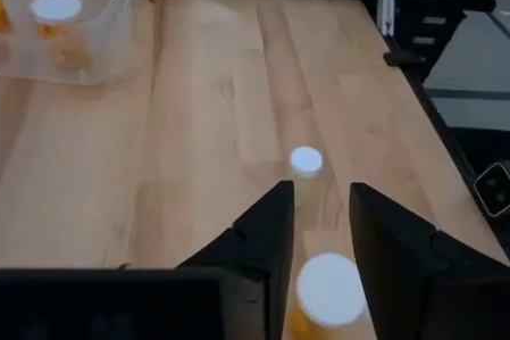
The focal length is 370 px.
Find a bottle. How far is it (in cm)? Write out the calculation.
Location: (56, 8)
Edges: (40, 36), (80, 30)
Size in pixels = sqrt((80 - 40)^2 + (36 - 30)^2) = 40 px
True size: about 4.0 cm
Depth = focal length * true size / size in pixels = 370 * 4.0 / 40 = 37.0 cm
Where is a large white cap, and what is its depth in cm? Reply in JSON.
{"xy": [331, 295], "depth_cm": 23.6}
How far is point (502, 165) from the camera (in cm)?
36.5
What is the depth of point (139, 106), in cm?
40.1
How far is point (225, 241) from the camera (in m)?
0.069
